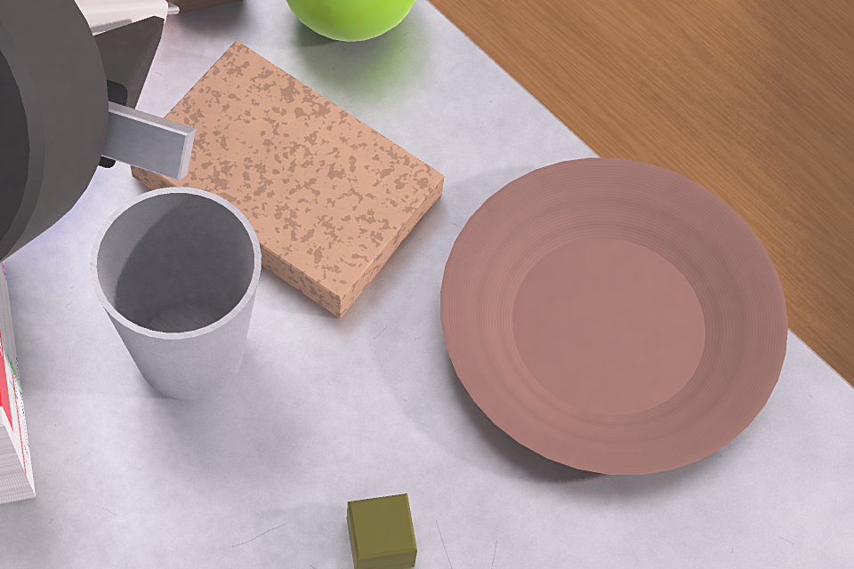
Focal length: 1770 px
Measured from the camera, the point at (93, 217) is 90 cm away.
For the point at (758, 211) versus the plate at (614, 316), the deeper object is the point at (758, 211).
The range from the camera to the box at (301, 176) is 89 cm.
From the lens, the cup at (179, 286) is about 87 cm away.
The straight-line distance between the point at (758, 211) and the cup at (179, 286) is 125 cm.
